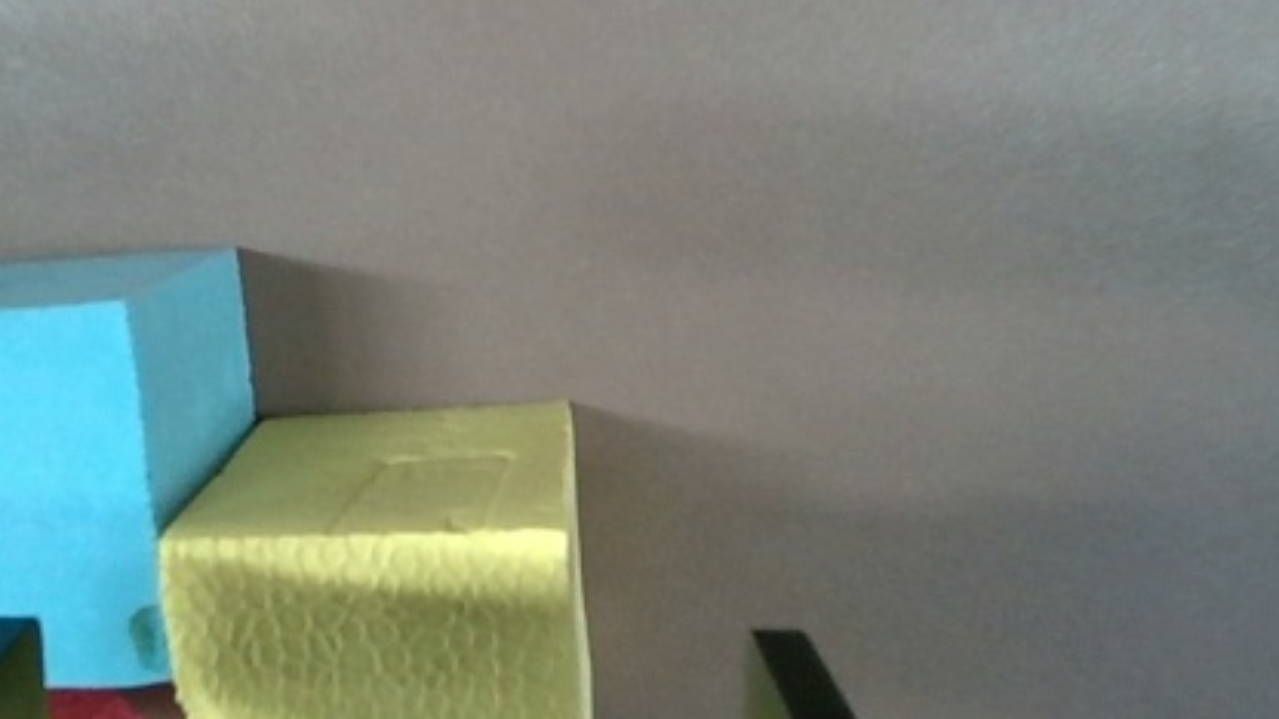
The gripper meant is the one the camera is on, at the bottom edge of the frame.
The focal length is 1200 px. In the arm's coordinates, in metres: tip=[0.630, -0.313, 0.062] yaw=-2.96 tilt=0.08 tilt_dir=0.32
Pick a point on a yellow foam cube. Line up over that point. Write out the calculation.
Yellow foam cube: pixel (370, 579)
Spot straight below the gripper: (401, 674)
Error right in the image ≈ -0.003 m
Error up in the image ≈ 0.015 m
Image right, in the arm's axes = (cos(yaw), sin(yaw)) = (cos(-2.96), sin(-2.96)) = (-0.984, -0.181)
Image up, in the arm's axes = (-sin(yaw), cos(yaw)) = (0.181, -0.984)
Move = error right * image right + error up * image up = -0.003 * (-0.984, -0.181) + 0.015 * (0.181, -0.984) = (0.006, -0.014) m
New position = tip + move = (0.630, -0.313) + (0.006, -0.014) = (0.636, -0.327) m
Length of the move = sqrt(0.006^2 + (-0.014)^2) = 0.015 m
Lined up already (within 0.02 m)? 0.015 < 0.02, so yes
